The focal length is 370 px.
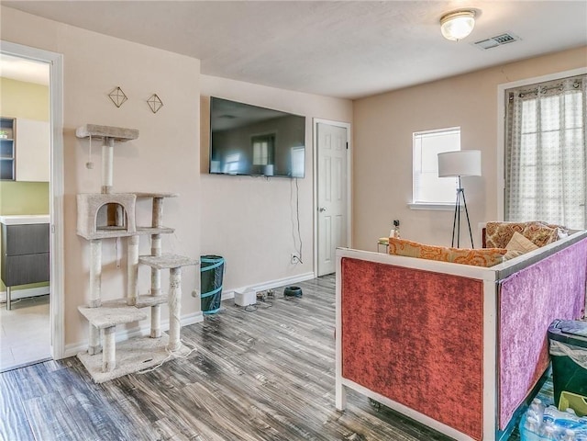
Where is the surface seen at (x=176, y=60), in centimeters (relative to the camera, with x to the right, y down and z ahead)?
(-105, -143, 327)

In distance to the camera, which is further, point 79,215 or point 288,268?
point 288,268

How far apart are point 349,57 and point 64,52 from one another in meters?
2.39

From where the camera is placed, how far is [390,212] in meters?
4.97

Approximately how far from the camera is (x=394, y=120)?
15.9ft

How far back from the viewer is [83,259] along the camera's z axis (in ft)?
9.23

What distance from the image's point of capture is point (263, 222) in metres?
4.50

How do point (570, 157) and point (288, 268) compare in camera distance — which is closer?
point (570, 157)

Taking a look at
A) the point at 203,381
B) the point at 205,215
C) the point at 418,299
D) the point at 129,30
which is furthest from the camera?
the point at 205,215

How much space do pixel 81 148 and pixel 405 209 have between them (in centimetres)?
370

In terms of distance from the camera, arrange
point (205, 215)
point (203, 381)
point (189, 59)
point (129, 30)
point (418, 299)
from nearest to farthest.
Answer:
point (418, 299) < point (203, 381) < point (129, 30) < point (189, 59) < point (205, 215)

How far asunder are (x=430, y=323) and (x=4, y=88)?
4.84 meters

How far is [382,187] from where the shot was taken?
5.06 m

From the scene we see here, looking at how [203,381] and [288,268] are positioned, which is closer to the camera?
[203,381]

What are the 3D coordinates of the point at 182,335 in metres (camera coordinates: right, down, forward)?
(-0.94, 0.98, 3.12)

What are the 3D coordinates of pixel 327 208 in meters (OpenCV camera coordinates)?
(0.49, -0.18, 5.23)

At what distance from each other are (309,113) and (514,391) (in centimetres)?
402

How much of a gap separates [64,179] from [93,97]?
0.67 meters

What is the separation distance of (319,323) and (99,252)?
1.95m

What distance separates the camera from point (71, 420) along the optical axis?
1.96m

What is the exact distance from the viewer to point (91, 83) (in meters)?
2.81

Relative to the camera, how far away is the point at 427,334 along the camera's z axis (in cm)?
160

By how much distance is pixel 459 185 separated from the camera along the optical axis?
4238mm
